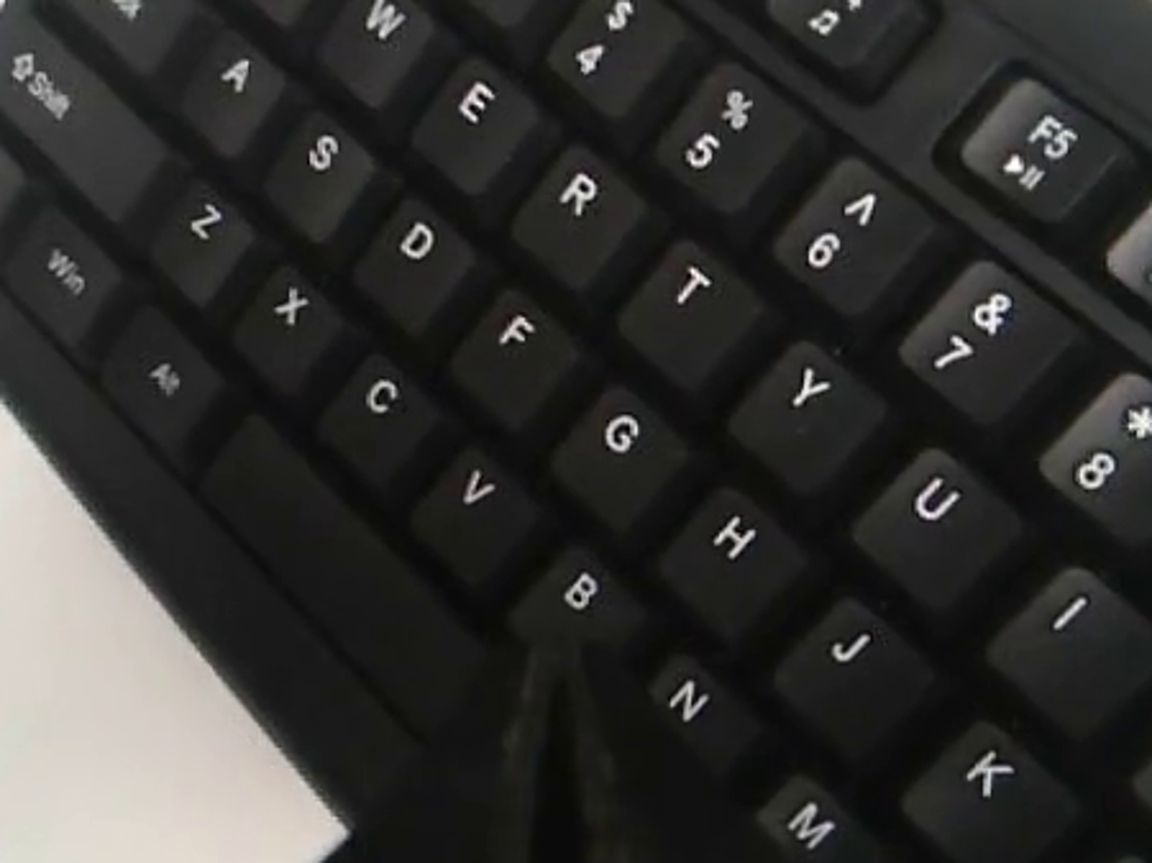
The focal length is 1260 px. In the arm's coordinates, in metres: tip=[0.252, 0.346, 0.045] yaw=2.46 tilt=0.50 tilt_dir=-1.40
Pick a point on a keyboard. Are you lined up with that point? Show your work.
Keyboard: at (776, 295)
Where the gripper would land: (664, 715)
Gap right in the image ≈ 0.012 m
Gap up in the image ≈ 0.052 m
Image right, in the arm's axes = (cos(yaw), sin(yaw)) = (cos(2.46), sin(2.46)) = (-0.777, 0.630)
Image up, in the arm's axes = (-sin(yaw), cos(yaw)) = (-0.630, -0.777)
Move = gap right × image right + gap up × image up = 0.012 × (-0.777, 0.630) + 0.052 × (-0.630, -0.777) = (-0.042, -0.033) m
Target = tip + move = (0.252, 0.346) + (-0.042, -0.033) = (0.210, 0.313) m
Distance to move = √((-0.042)² + (-0.033)²) = 0.053 m
Lined up (within 0.02 m)? 0.053 ≥ 0.02, so no
